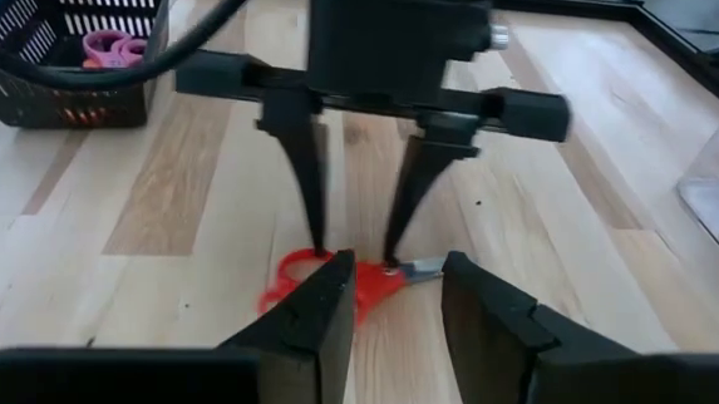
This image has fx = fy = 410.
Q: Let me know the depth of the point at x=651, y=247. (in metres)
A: 0.268 metres, roughly.
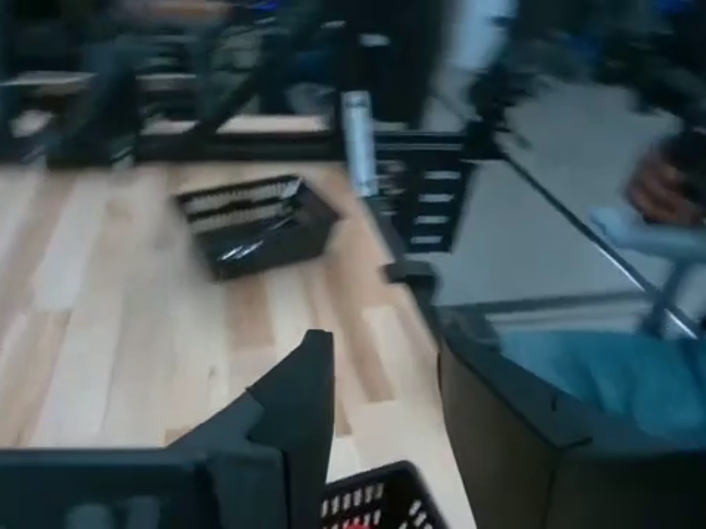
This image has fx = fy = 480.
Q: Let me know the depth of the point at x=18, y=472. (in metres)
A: 0.034 metres, roughly.
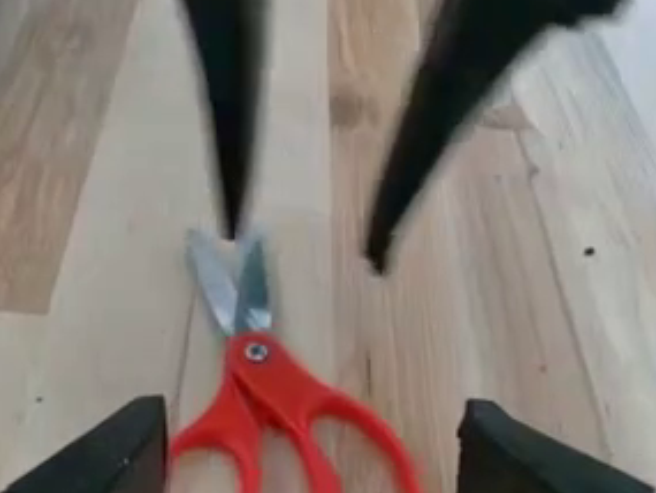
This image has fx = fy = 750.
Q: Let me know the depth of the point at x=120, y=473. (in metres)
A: 0.076 metres, roughly.
